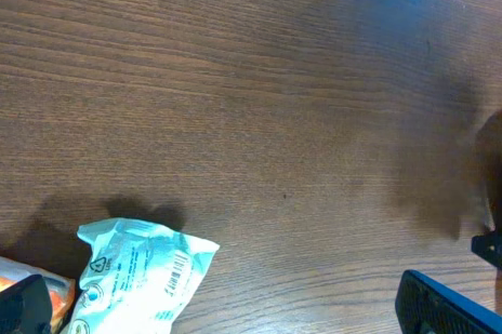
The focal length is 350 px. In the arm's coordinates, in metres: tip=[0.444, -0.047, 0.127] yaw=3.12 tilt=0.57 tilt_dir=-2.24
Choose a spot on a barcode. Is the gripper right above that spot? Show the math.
Barcode: at (180, 259)
Going straight down, the gripper lands at: (151, 223)
Error right in the image ≈ 0.013 m
Error up in the image ≈ -0.019 m
Image right, in the arm's axes = (cos(yaw), sin(yaw)) = (cos(3.12), sin(3.12)) = (-1.000, 0.022)
Image up, in the arm's axes = (-sin(yaw), cos(yaw)) = (-0.022, -1.000)
Move = error right · image right + error up · image up = 0.013 · (-1.000, 0.022) + (-0.019) · (-0.022, -1.000) = (-0.013, 0.019) m
Target = tip + move = (0.444, -0.047) + (-0.013, 0.019) = (0.431, -0.028) m
Distance to move = √((-0.013)² + 0.019²) = 0.023 m
Lined up (within 0.02 m)? 0.023 ≥ 0.02, so no
